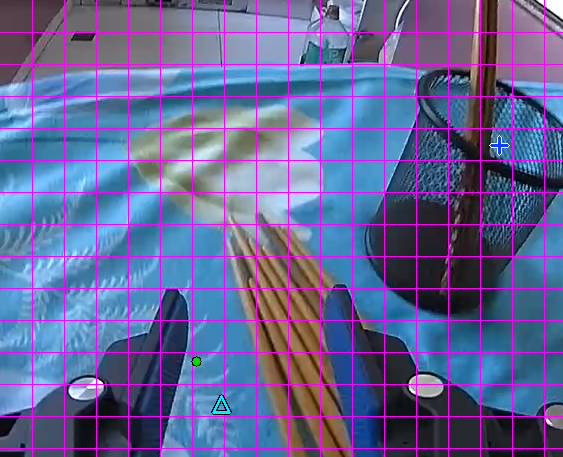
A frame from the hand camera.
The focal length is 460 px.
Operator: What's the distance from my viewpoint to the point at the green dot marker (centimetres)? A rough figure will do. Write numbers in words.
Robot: Nineteen centimetres.
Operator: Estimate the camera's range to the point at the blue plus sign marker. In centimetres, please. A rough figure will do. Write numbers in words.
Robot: Twenty-four centimetres.
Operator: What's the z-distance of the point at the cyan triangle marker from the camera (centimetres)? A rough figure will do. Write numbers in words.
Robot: Eighteen centimetres.
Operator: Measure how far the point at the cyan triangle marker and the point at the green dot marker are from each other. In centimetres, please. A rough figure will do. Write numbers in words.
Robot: Two centimetres.
